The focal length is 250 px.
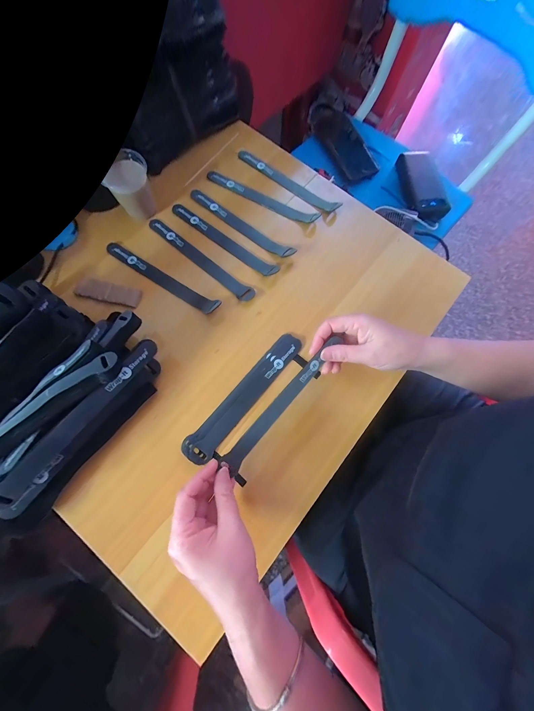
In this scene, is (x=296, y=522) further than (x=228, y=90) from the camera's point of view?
No

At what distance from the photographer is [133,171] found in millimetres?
360

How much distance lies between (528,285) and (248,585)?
5.586 ft

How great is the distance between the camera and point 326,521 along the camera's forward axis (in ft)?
1.11

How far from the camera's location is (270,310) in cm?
36.0

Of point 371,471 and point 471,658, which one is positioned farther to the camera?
point 371,471

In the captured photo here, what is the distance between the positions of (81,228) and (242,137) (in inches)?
13.15

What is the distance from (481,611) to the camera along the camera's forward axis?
0.449 ft

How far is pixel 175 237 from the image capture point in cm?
38.9

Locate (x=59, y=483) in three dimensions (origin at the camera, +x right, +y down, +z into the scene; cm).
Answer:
(-24.1, 14.8, 28.7)

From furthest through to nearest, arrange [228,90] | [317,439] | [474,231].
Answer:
[474,231] → [228,90] → [317,439]

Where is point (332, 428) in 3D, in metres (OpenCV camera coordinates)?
(0.086, 0.096, 0.326)

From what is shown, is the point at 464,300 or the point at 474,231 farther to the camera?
the point at 474,231

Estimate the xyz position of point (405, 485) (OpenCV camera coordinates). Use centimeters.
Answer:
(18.8, 17.6, 33.7)

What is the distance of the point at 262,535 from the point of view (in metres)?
0.27

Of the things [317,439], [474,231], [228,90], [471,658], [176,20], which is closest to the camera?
[471,658]

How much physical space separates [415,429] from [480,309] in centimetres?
100.9

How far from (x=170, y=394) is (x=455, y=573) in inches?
12.44

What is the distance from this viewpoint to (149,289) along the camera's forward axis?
1.182 feet

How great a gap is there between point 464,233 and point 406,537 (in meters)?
1.52

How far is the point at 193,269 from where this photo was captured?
0.37m

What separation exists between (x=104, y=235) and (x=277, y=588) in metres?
0.89

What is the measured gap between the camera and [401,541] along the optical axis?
0.18 m
